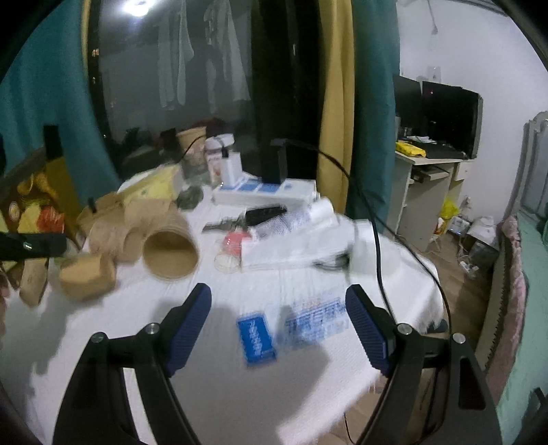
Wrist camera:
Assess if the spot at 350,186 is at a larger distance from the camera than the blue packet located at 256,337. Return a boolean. True
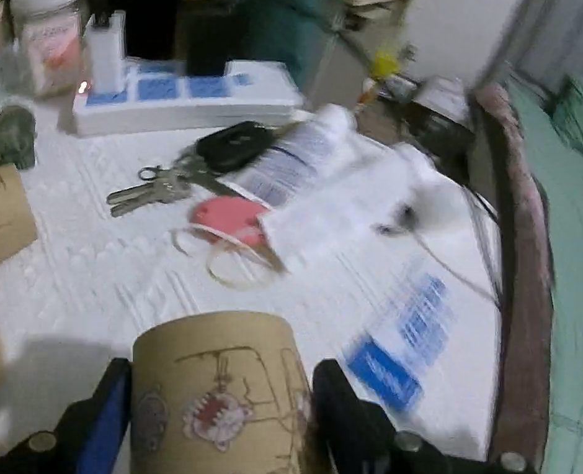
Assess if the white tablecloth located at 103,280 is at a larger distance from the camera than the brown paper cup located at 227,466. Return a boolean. True
